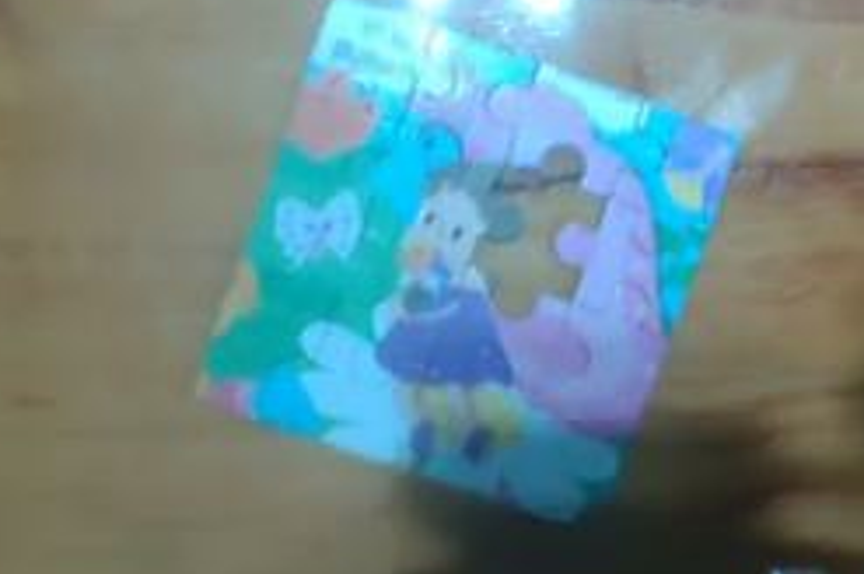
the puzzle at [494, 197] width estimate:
11.9 cm
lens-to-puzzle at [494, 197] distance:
44.1 cm
